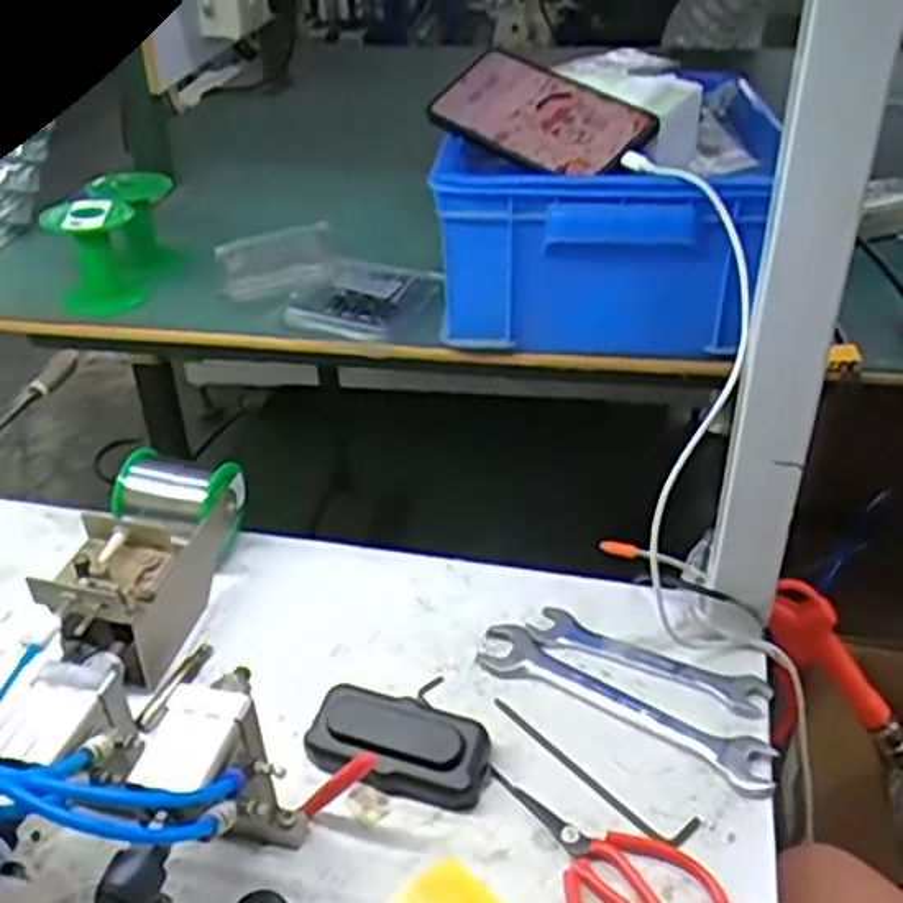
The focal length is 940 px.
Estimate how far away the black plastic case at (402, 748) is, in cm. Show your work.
Edge pixels: (315, 716), (486, 779)
Physical span parallel to the image plane ~ 10.9 cm
Span in the image = sqrt((486 - 315)**2 + (779 - 716)**2) = 182 px
Distance from the camera = focal length * physical span / span in the image = 940 * 10.9 / 182 = 56.3 cm
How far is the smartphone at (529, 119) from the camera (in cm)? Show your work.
Edge pixels: (427, 107), (659, 125)
Physical span parallel to the image plane ~ 16.5 cm
Span in the image = sqrt((659 - 427)**2 + (125 - 107)**2) = 233 px
Distance from the camera = focal length * physical span / span in the image = 940 * 16.5 / 233 = 66.6 cm
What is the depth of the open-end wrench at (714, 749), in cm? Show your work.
Edge pixels: (485, 639), (771, 774)
Physical span parallel to the image plane ~ 20.2 cm
Span in the image = sqrt((771 - 485)**2 + (774 - 639)**2) = 316 px
Distance from the camera = focal length * physical span / span in the image = 940 * 20.2 / 316 = 60.1 cm
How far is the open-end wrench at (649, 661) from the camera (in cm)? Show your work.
Edge pixels: (529, 626), (760, 707)
Physical span parallel to the image plane ~ 16.2 cm
Span in the image = sqrt((760 - 529)**2 + (707 - 626)**2) = 245 px
Distance from the camera = focal length * physical span / span in the image = 940 * 16.2 / 245 = 62.2 cm
